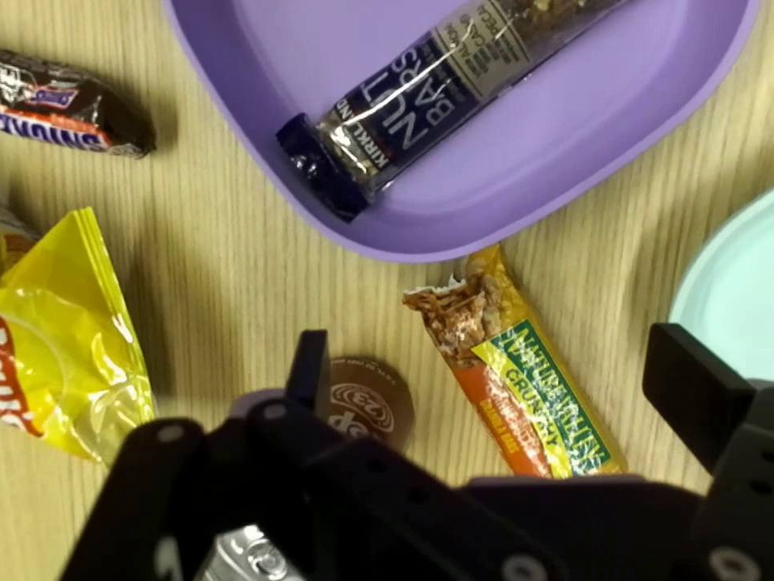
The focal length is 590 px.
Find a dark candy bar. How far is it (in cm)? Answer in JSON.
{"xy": [39, 99], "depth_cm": 25.0}
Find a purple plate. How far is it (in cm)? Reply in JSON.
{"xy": [280, 53], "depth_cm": 24.4}
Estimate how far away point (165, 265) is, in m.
0.282
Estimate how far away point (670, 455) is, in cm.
24.8
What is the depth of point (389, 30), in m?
0.232
